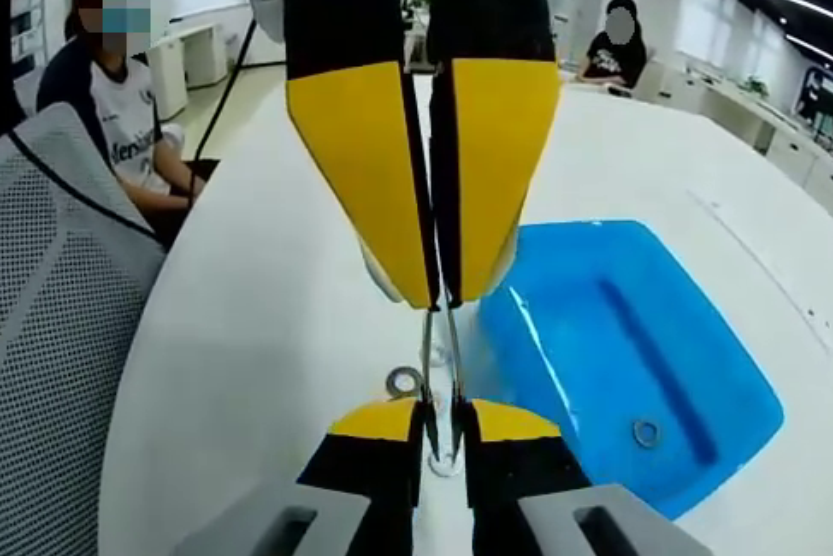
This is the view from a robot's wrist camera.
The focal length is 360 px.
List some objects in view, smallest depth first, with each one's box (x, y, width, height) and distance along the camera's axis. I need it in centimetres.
1. metal ring: [633, 419, 27, 31], 15.3 cm
2. blue plastic tray: [479, 221, 304, 297], 21.0 cm
3. white cabinet: [147, 39, 41, 81], 214.0 cm
4. white cabinet: [655, 70, 51, 43], 257.8 cm
5. white cabinet: [180, 24, 49, 63], 283.7 cm

